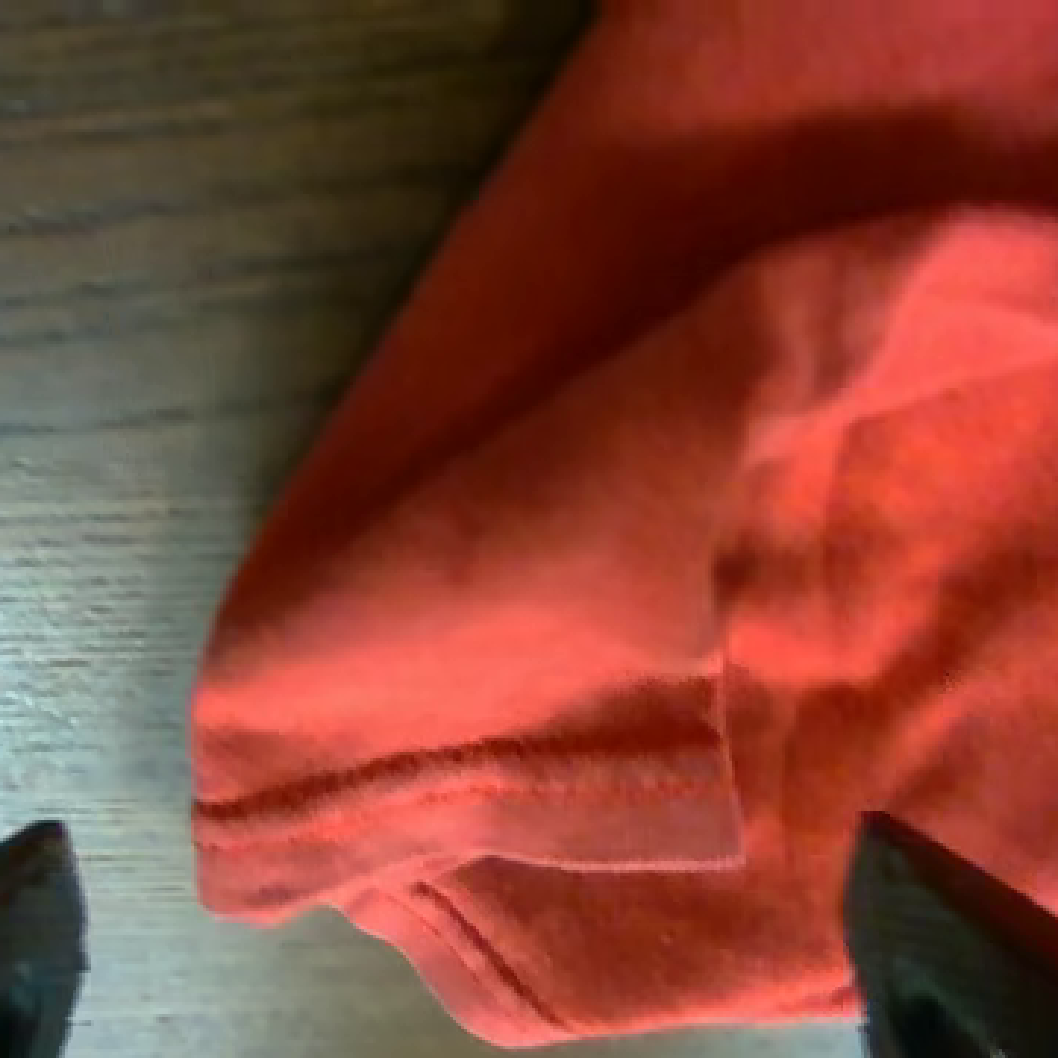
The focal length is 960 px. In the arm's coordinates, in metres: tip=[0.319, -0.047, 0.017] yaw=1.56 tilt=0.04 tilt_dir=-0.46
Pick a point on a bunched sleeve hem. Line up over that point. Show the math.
Bunched sleeve hem: at (498, 794)
Spot straight below the gripper: (467, 748)
Offset right in the picture ≈ 0.004 m
Offset up in the picture ≈ -0.007 m
Picture right, in the arm's axes = (cos(yaw), sin(yaw)) = (cos(1.56), sin(1.56)) = (0.011, 1.000)
Picture up, in the arm's axes = (-sin(yaw), cos(yaw)) = (-1.000, 0.011)
Move = offset right * picture right + offset up * picture up = 0.004 * (0.011, 1.000) + (-0.007) * (-1.000, 0.011) = (0.007, 0.004) m
New position = tip + move = (0.319, -0.047) + (0.007, 0.004) = (0.326, -0.043) m
Distance to move = sqrt(0.007^2 + 0.004^2) = 0.008 m
Lined up before moving (within 0.02 m)? 0.008 < 0.02, so yes
